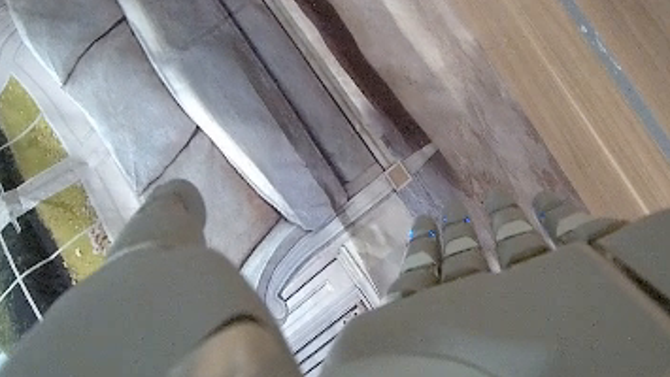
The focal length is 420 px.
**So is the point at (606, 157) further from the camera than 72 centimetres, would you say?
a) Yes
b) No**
b)

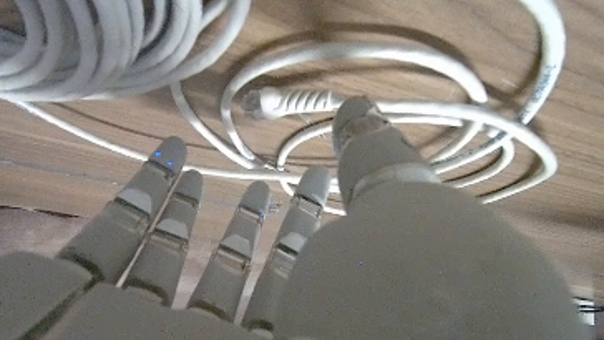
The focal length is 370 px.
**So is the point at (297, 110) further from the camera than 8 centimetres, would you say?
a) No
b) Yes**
b)

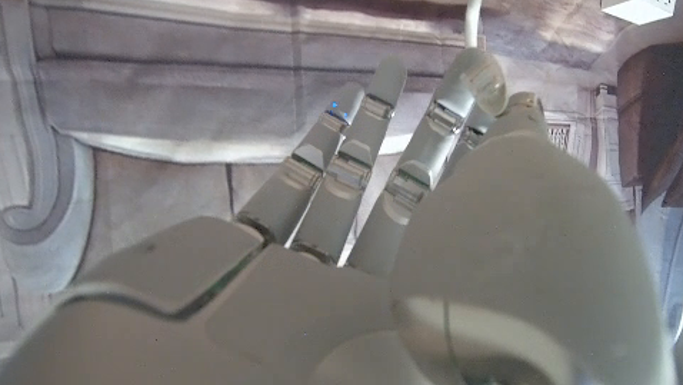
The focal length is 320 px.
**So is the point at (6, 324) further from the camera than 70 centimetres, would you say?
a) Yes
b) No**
b)

